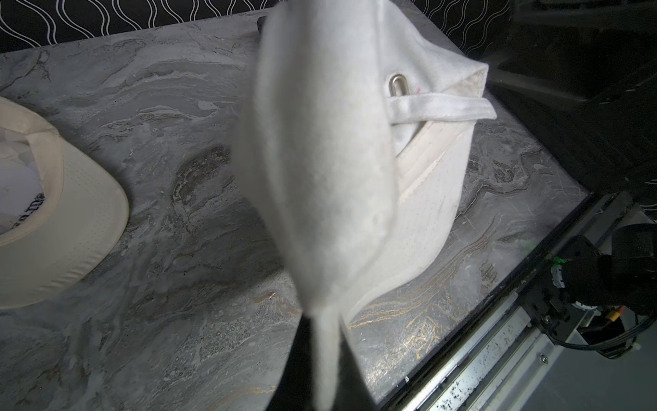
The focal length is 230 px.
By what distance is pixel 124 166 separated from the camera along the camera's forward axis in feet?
1.09

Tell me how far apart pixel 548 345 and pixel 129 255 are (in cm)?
58.1

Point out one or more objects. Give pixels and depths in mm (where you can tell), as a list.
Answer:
- metal buckle (399, 84)
- white cap (319, 161)
- strap (440, 108): 149 mm

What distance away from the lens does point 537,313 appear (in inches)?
13.29

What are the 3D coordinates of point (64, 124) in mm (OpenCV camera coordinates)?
(-388, -97, 342)

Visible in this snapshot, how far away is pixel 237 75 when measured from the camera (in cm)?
43.7

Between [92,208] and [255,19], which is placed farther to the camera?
[255,19]

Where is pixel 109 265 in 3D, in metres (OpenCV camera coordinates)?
(-0.262, 0.081, 0.280)

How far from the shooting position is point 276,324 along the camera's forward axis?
0.936ft

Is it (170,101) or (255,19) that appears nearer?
(170,101)

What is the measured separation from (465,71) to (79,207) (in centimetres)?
44.3

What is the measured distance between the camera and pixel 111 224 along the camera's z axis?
0.961ft

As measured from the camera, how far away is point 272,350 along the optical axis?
27.4cm

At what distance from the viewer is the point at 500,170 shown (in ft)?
1.49

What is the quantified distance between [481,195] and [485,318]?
0.639 feet

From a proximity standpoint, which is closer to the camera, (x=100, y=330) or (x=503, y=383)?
(x=100, y=330)

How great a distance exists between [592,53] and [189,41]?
1.876ft

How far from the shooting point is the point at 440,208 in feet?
0.53
